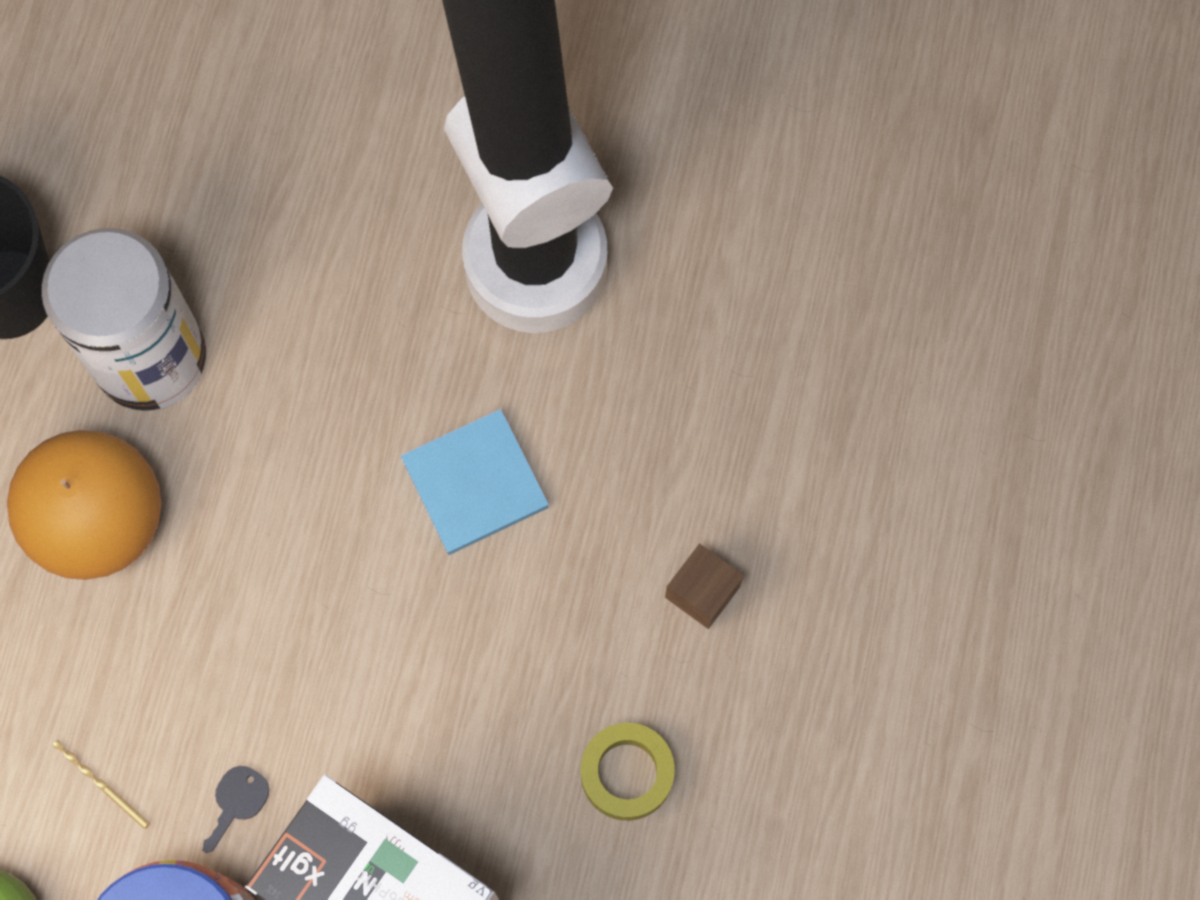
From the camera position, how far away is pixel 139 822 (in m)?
1.147

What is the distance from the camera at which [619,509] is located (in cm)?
120.0

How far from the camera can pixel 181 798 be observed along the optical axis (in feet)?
3.788

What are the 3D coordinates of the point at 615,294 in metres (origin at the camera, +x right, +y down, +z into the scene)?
(0.009, -0.091, 1.236)

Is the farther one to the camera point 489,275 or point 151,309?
point 489,275

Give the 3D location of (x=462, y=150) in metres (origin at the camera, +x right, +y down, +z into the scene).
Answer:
(-0.070, -0.153, 1.081)

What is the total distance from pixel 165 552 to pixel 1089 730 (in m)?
0.523

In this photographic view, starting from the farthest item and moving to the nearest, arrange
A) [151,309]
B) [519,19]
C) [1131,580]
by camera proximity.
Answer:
[1131,580] → [151,309] → [519,19]

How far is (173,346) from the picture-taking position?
115.0 cm

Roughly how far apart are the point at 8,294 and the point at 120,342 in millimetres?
89

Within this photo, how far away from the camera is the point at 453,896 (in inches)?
39.09

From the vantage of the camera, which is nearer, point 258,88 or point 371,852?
point 371,852

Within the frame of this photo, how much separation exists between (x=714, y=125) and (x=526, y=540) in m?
0.277

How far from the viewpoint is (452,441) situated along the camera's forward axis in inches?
47.34

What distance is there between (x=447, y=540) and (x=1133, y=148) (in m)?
0.470

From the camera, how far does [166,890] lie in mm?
1042

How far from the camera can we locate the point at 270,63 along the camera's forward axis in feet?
4.188
